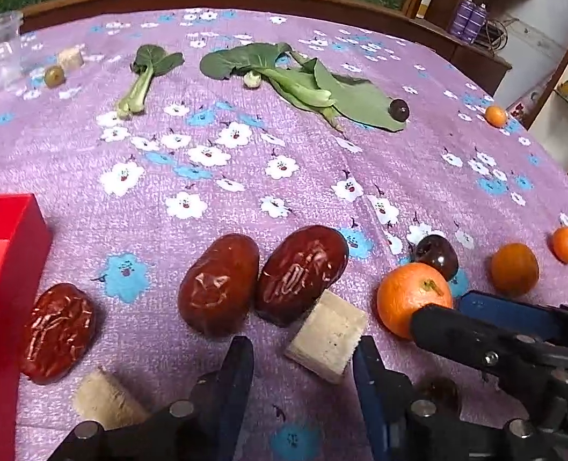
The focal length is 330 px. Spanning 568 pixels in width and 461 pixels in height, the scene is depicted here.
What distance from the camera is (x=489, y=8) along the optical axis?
1139mm

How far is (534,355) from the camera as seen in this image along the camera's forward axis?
75 mm

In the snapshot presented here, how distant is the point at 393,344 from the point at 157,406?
11.0cm

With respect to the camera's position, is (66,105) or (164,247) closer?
(164,247)

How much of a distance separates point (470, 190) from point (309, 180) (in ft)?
0.494

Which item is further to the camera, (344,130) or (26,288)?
(344,130)

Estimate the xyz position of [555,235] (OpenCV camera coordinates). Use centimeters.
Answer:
(24.3, -0.2, 22.2)

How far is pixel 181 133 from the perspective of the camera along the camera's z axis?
22.7 cm

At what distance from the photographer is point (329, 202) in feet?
0.655

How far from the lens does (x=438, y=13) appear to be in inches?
47.81

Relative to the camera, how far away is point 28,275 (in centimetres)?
12.1

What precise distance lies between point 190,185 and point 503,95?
1.778 meters

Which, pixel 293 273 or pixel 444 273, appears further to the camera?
pixel 444 273

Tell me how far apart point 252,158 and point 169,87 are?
5.21 inches

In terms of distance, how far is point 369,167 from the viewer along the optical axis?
22.6 cm

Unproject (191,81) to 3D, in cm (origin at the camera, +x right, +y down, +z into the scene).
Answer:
(-8.8, -14.1, 28.1)

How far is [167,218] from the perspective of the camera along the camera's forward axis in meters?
0.169

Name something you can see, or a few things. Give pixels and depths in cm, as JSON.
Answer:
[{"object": "cherry", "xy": [399, 110], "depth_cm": 29.9}, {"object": "green olive-like fruit", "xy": [54, 76], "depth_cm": 25.2}, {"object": "pale cube", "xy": [328, 335], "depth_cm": 12.0}, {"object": "kumquat", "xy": [495, 115], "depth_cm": 37.7}, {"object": "mandarin", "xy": [411, 299], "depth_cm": 13.3}]
